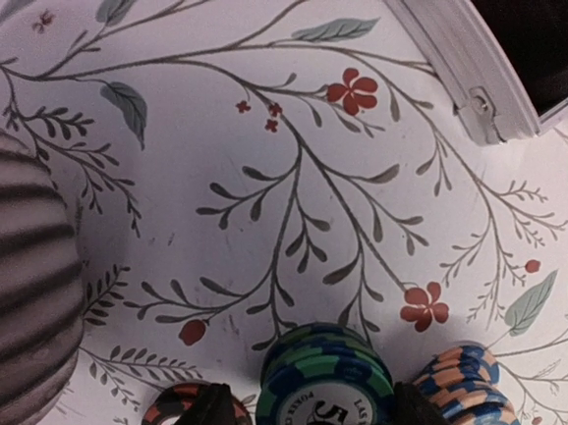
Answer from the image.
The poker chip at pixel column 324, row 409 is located 13mm from the end effector's fingertips.
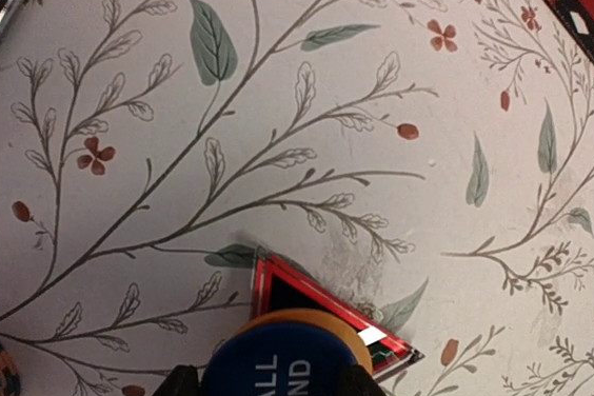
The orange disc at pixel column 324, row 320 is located 24mm from the end effector's fingertips.
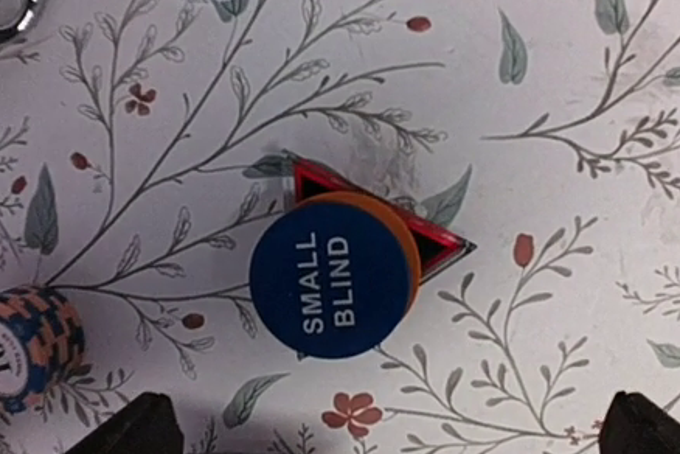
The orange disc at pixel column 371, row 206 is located 76mm from the end effector's fingertips.
